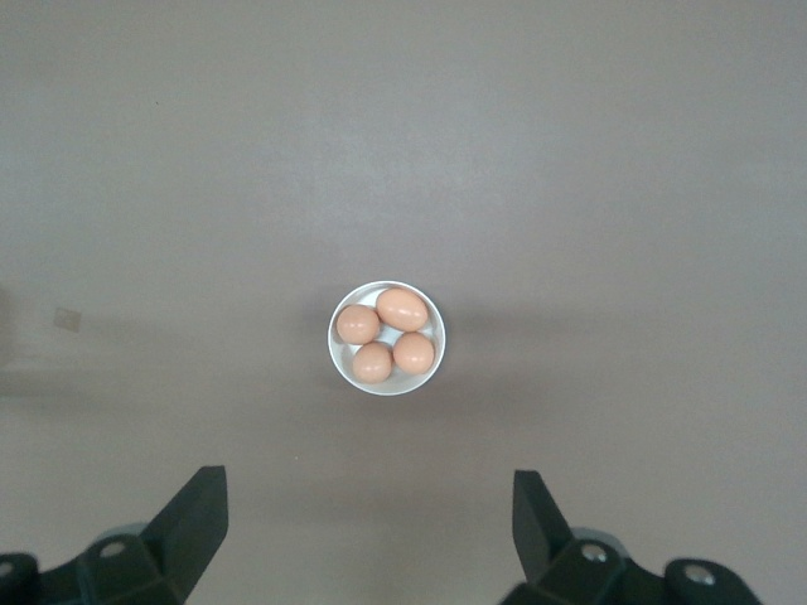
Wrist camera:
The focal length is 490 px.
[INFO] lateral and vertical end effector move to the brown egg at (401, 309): 0.9 cm right, 1.6 cm up
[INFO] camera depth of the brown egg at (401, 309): 49.6 cm
